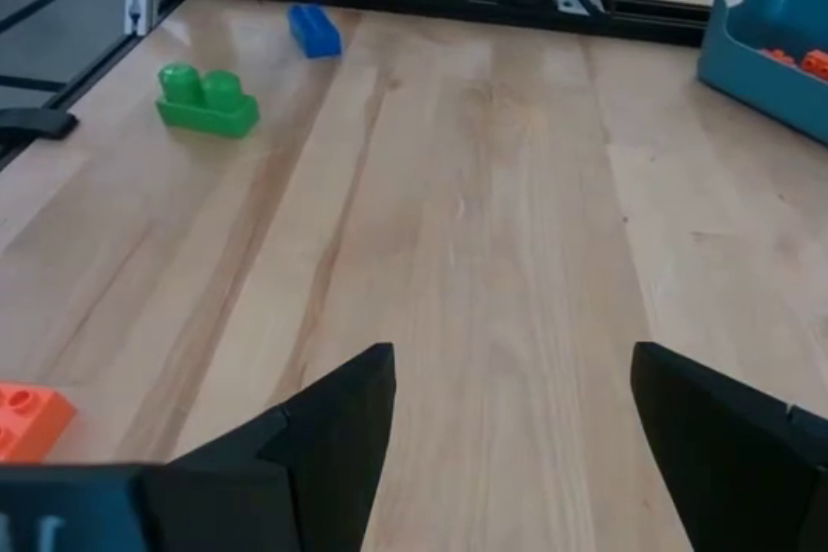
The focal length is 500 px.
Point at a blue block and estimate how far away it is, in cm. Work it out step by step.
Pixel: (311, 31)
Edge pixels: (291, 33), (336, 28)
Span in the image = √((336 - 291)² + (33 - 28)²) = 45 px
Physical span ≈ 4.4 cm
Distance from the camera = focal length · physical span / span in the image = 500 · 4.4 / 45 = 48.9 cm
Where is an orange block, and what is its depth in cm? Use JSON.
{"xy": [5, 416], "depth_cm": 20.3}
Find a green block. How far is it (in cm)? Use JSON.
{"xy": [208, 98], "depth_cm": 35.1}
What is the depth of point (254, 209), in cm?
32.4
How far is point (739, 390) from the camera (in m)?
0.08
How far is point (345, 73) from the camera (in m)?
0.45
